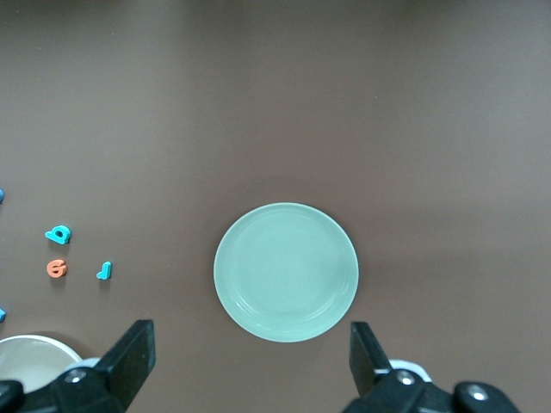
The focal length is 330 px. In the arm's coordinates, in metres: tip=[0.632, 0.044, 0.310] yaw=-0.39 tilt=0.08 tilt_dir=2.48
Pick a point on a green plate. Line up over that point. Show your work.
Green plate: pixel (286, 261)
Going straight down, the gripper lands at: (284, 229)
Offset right in the image ≈ 0.001 m
Offset up in the image ≈ -0.047 m
Image right, in the arm's axes = (cos(yaw), sin(yaw)) = (cos(-0.39), sin(-0.39)) = (0.925, -0.380)
Image up, in the arm's axes = (-sin(yaw), cos(yaw)) = (0.380, 0.925)
Move = offset right × image right + offset up × image up = 0.001 × (0.925, -0.380) + (-0.047) × (0.380, 0.925) = (-0.017, -0.044) m
Target = tip + move = (0.632, 0.044) + (-0.017, -0.044) = (0.615, 0.000) m
Length of the move = √((-0.017)² + (-0.044)²) = 0.047 m
Lined up before moving (within 0.02 m)? 0.047 ≥ 0.02, so no
